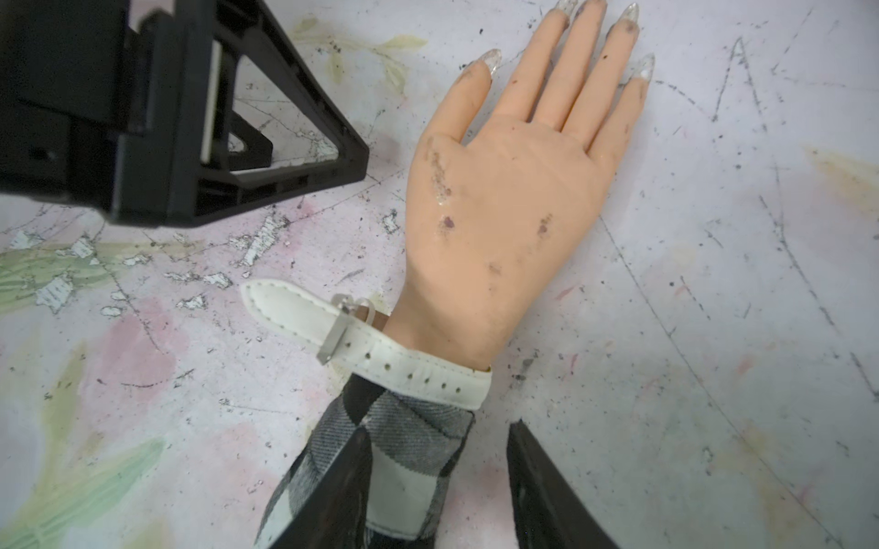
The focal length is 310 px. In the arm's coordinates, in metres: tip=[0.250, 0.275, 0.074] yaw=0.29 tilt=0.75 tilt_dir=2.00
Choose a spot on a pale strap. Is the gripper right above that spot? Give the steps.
Pale strap: pixel (416, 374)
Spot straight below the gripper: (440, 438)
Offset right in the picture ≈ -0.007 m
Offset up in the picture ≈ 0.020 m
Picture right, in the arm's axes = (cos(yaw), sin(yaw)) = (cos(0.29), sin(0.29)) = (0.958, 0.286)
Picture up, in the arm's axes = (-sin(yaw), cos(yaw)) = (-0.286, 0.958)
Move = offset right · picture right + offset up · picture up = -0.007 · (0.958, 0.286) + 0.020 · (-0.286, 0.958) = (-0.012, 0.017) m
Target = tip + move = (0.250, 0.275) + (-0.012, 0.017) = (0.238, 0.292) m
Length of the move = √((-0.012)² + 0.017²) = 0.021 m
Lined up (within 0.02 m)? 0.021 ≥ 0.02, so no
